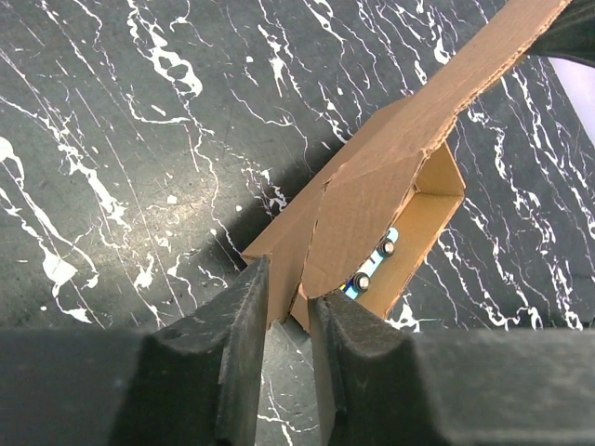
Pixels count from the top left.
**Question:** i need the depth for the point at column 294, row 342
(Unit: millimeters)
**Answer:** 279 millimeters.

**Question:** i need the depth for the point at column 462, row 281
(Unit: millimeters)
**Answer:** 381 millimeters.

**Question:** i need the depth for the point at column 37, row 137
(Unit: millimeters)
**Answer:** 219 millimeters.

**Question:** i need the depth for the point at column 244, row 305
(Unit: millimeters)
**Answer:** 96 millimeters.

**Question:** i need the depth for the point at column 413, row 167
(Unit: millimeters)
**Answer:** 96 millimeters.

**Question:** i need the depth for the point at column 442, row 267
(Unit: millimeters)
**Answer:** 369 millimeters.

